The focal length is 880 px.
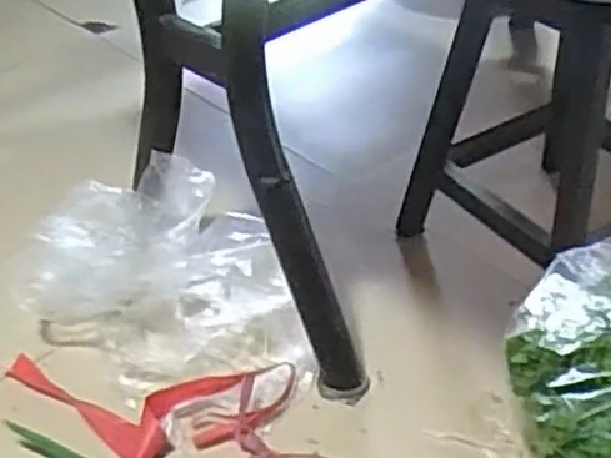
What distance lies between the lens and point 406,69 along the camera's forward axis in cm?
165.6

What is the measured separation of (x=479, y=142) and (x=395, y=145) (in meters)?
0.30

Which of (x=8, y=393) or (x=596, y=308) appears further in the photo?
(x=8, y=393)

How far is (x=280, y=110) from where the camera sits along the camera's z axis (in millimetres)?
1491

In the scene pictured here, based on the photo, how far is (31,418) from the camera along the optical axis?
101.4cm

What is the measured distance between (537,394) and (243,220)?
1.538 ft

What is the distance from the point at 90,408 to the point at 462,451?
431 mm

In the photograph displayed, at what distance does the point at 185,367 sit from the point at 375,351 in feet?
0.76

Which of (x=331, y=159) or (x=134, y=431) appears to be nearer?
(x=134, y=431)

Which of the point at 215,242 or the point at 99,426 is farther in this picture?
the point at 215,242

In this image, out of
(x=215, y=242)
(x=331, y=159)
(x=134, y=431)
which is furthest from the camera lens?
(x=331, y=159)

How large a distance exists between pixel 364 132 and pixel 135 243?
0.53 meters

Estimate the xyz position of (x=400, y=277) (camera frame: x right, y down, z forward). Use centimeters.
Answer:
(12.7, 6.5, 117.4)

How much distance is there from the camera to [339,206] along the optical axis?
49.60 inches

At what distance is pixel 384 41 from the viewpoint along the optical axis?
168.8 cm

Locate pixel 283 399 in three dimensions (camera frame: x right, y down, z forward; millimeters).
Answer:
(-26, 199, 1023)

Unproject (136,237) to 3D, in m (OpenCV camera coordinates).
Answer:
(-0.202, 0.010, 1.054)

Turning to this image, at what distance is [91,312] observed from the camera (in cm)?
111.8

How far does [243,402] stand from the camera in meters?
1.01

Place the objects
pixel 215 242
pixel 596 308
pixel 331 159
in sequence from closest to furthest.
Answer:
pixel 596 308
pixel 215 242
pixel 331 159

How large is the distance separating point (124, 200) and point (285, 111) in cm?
45.0

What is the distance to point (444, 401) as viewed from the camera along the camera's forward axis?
3.377ft

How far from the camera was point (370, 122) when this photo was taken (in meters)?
1.46
